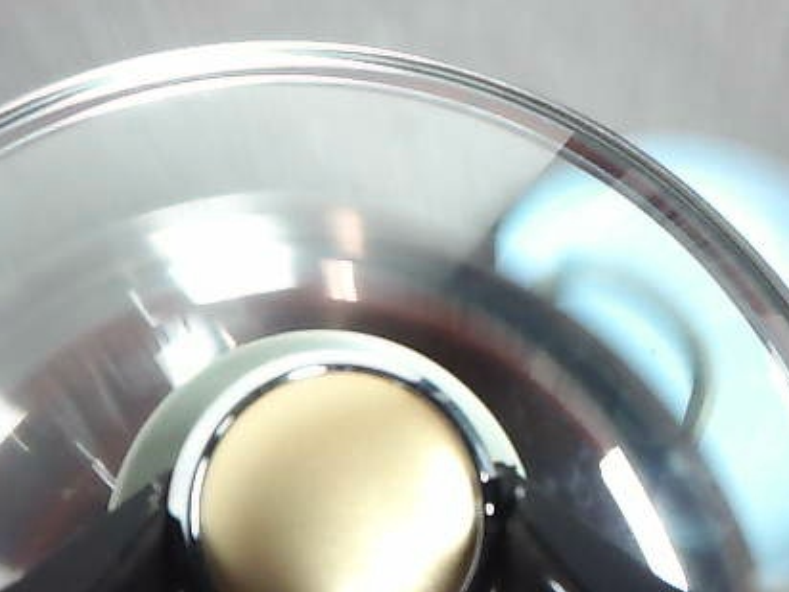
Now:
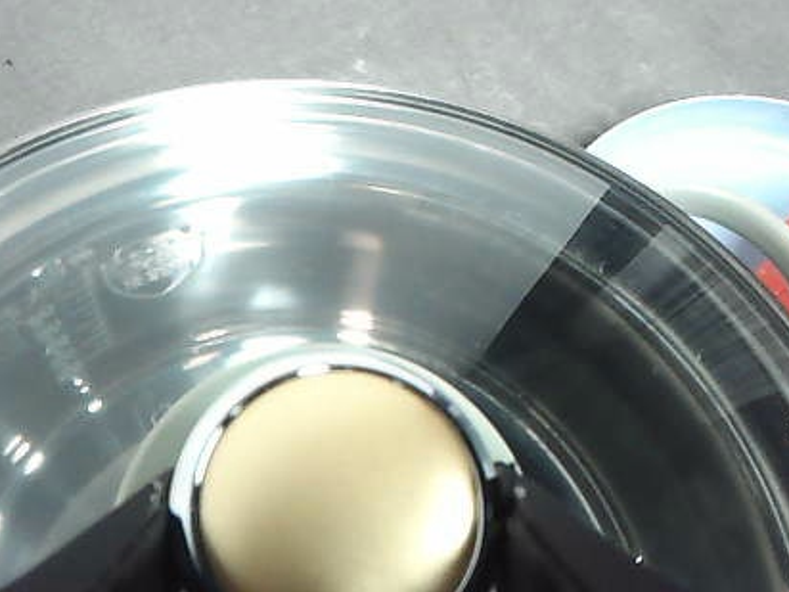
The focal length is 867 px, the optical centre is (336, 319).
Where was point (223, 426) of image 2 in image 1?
moved
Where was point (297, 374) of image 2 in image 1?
moved
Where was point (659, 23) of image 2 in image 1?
[585, 103]
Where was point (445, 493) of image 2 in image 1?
moved
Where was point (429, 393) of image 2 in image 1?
moved
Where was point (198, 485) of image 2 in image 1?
moved
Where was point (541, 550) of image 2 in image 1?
on the gripper
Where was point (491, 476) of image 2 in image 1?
on the gripper
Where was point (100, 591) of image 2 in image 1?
on the gripper
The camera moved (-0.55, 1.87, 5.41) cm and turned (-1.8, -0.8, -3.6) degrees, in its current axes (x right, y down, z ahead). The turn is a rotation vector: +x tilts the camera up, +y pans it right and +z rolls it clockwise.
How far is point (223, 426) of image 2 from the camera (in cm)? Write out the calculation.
Same point in image 1: it moved, so can't triangulate
Depth ≈ 11.2 cm
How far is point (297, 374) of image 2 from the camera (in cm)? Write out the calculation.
Same point in image 1: it moved, so can't triangulate
Depth ≈ 11.4 cm
